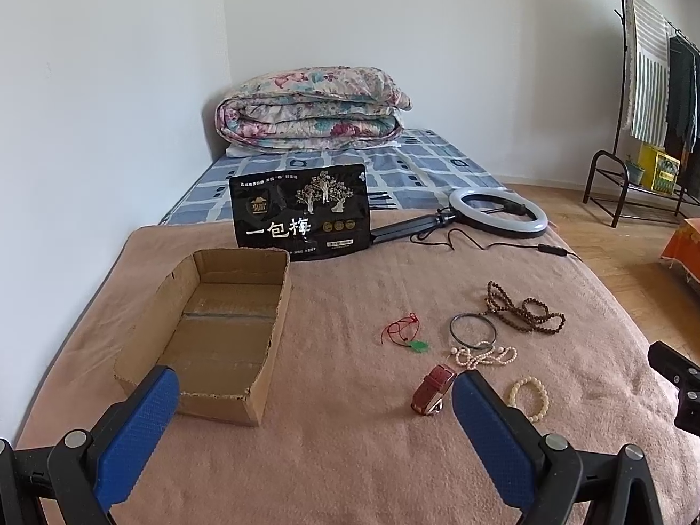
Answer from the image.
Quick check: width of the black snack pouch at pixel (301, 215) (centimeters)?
15.8
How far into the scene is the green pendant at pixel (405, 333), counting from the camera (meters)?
0.416
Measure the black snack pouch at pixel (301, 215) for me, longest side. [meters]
0.236
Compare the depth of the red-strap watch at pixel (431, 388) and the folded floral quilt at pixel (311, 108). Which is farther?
folded floral quilt
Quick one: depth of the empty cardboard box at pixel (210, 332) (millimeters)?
432
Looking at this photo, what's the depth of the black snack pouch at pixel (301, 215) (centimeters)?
55.5
